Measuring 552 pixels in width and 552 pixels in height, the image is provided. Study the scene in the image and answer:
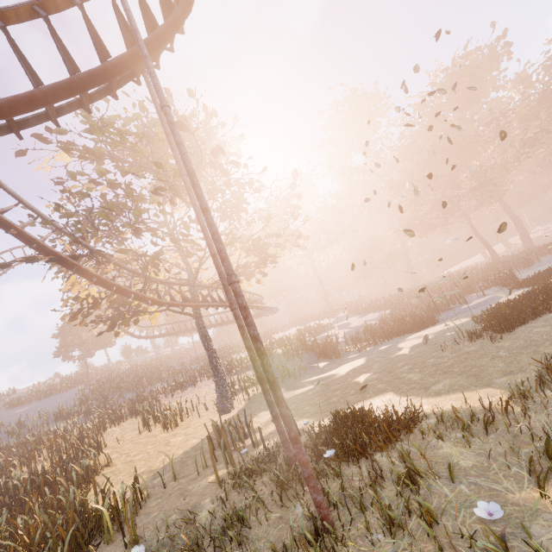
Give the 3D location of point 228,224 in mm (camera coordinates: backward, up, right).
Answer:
(-18312, 3405, -3119)

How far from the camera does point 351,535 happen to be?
354cm

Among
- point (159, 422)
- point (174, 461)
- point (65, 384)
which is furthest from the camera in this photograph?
point (65, 384)

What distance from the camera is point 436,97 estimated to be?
46.2 m

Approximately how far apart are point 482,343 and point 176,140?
10.8 metres

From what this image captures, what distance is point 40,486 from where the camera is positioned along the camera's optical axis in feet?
39.1

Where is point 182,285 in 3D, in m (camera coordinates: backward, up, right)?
(-18.09, -0.59, -6.13)

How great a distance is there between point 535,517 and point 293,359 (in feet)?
62.3

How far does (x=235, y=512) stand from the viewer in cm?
467

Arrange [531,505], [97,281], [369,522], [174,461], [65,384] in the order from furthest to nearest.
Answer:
1. [65,384]
2. [97,281]
3. [174,461]
4. [369,522]
5. [531,505]

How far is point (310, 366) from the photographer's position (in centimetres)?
1953

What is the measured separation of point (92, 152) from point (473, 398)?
20.0m

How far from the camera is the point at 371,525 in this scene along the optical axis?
3561 millimetres

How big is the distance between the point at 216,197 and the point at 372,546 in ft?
54.3

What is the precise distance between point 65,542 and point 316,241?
42.9m

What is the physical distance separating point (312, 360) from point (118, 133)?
18690 mm

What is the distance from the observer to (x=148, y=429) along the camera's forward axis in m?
16.4

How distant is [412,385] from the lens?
8.24m

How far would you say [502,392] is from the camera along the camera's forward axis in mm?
5867

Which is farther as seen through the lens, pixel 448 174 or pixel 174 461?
pixel 448 174

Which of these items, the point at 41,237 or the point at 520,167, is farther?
the point at 520,167

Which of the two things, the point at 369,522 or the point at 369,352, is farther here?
the point at 369,352

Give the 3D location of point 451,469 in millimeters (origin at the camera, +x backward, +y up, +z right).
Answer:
(-4023, -2823, 2559)
